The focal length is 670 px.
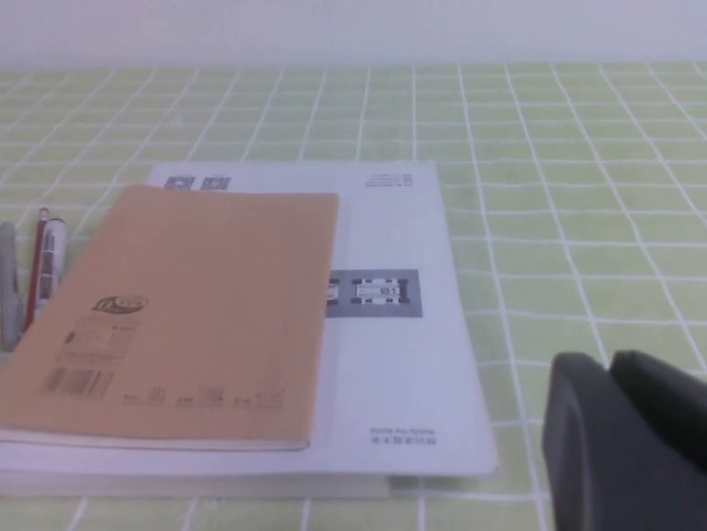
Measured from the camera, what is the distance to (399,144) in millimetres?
571

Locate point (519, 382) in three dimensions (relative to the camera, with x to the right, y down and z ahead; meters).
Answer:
(0.088, 0.055, 0.336)

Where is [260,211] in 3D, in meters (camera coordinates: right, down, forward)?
(-0.054, -0.040, 0.429)

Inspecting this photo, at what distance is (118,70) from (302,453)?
2.040ft

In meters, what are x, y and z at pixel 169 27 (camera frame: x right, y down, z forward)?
(-0.194, -0.274, 0.748)

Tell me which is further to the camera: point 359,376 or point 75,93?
point 75,93

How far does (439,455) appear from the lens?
0.279 meters

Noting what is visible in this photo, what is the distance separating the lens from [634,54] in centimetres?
72.3

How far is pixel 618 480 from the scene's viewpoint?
74 millimetres

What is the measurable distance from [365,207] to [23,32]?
1.789ft

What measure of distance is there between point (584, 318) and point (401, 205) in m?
0.141

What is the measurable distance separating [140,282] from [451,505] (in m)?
0.200

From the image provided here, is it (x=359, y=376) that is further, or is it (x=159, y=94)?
(x=159, y=94)

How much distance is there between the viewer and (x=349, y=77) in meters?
0.713

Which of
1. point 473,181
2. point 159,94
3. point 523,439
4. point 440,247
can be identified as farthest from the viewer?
point 159,94

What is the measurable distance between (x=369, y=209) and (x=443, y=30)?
1.208 feet

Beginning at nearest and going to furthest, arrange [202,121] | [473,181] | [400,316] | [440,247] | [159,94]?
[400,316], [440,247], [473,181], [202,121], [159,94]

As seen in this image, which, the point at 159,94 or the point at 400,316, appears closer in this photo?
the point at 400,316

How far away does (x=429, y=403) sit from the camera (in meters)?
0.303

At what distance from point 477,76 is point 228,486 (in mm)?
544

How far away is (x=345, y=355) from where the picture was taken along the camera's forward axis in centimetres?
32.9

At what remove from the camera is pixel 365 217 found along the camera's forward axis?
0.437 meters

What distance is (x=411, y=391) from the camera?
12.17 inches
